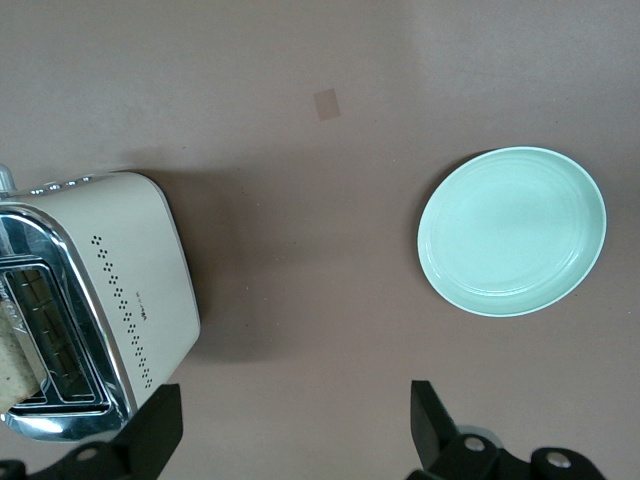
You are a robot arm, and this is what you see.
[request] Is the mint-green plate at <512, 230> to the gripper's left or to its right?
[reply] right
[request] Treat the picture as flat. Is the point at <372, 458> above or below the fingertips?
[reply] below
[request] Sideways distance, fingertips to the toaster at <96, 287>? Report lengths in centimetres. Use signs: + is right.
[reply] -18.8
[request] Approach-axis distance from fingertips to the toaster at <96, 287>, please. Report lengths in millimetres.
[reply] 174
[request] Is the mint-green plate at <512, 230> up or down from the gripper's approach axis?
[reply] up
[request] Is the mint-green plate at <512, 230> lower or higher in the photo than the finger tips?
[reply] higher
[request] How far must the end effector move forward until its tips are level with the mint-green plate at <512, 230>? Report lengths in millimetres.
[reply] 281
